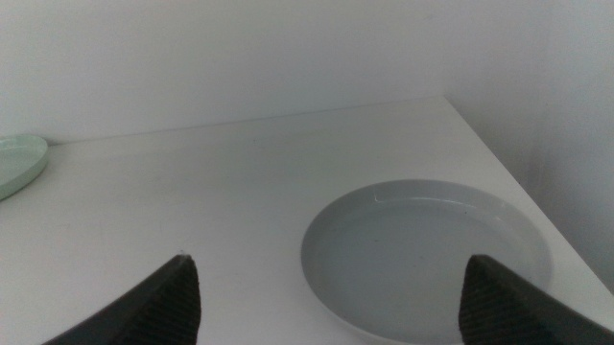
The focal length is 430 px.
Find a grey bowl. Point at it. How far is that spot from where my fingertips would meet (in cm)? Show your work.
Where the fingertips would meet: at (327, 291), depth ~ 11.9 cm
Grey bowl: at (427, 257), depth ~ 35.5 cm
Forward = object depth - fingertip depth = 35.5 - 11.9 = 23.6 cm
Right of the fingertips ~ 9.6 cm
Down from the fingertips ~ 3.5 cm
Total distance = sqrt(forward**2 + right**2 + down**2) = sqrt(23.6**2 + 9.6**2 + 3.5**2) = 25.7 cm
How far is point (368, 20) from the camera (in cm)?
56.9
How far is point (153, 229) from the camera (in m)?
0.43
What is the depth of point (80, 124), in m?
0.62
